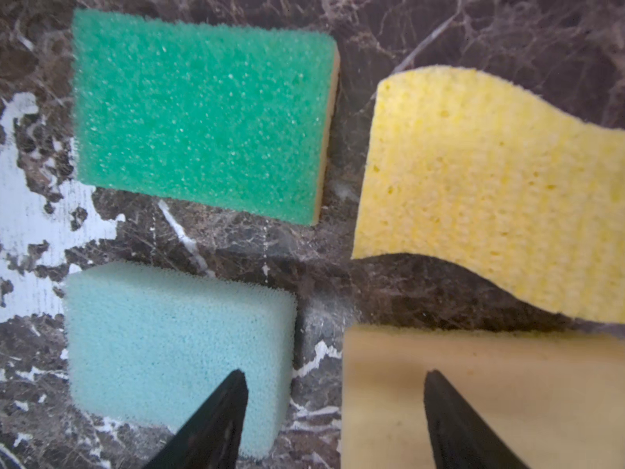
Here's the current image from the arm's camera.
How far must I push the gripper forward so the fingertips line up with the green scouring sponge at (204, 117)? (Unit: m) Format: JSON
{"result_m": 0.057}
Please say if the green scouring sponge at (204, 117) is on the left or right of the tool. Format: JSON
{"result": "left"}
